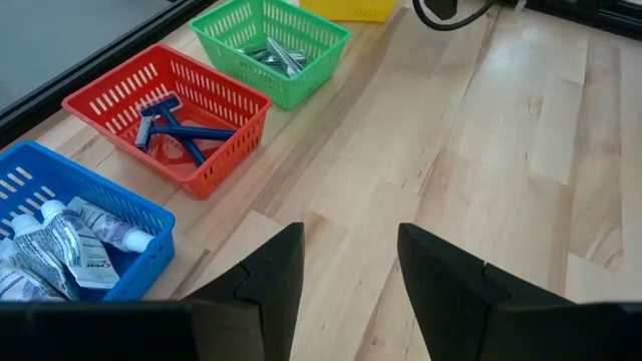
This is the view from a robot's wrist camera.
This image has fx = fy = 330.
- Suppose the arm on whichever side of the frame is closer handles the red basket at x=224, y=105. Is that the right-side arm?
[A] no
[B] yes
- A
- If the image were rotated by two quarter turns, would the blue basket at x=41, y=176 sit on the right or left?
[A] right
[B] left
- A
